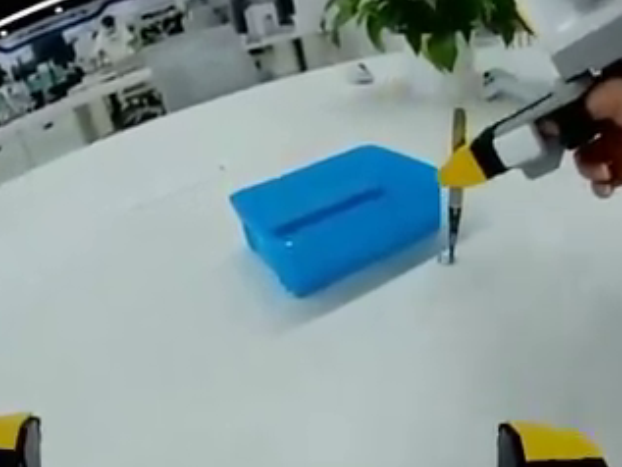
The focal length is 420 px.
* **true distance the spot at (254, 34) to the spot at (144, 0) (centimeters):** 226
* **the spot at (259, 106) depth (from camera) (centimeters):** 91
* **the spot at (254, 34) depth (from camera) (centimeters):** 319
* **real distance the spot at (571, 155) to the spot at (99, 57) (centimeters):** 527
